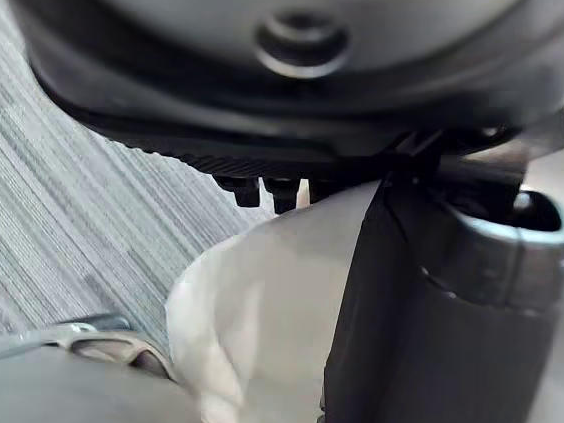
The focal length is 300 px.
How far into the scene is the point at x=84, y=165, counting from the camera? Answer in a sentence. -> From the lens, the point at x=84, y=165 is about 67.2 cm away.
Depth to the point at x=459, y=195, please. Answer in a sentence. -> The point at x=459, y=195 is at a depth of 4.9 cm.
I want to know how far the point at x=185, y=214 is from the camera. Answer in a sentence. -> The point at x=185, y=214 lies at roughly 66.6 cm from the camera.
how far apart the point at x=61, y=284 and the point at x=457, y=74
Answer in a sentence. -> The straight-line distance between the point at x=61, y=284 and the point at x=457, y=74 is 75.7 cm.
